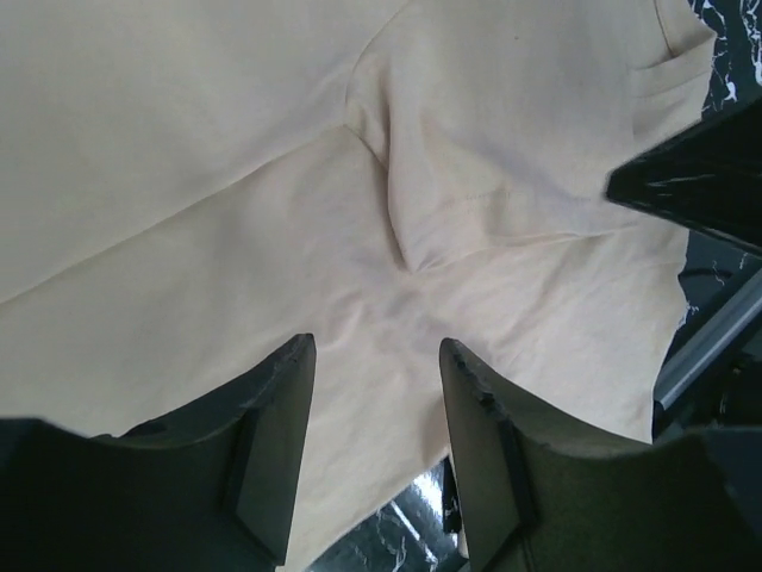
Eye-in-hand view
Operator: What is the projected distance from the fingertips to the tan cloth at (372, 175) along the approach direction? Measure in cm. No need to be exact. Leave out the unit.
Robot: 10
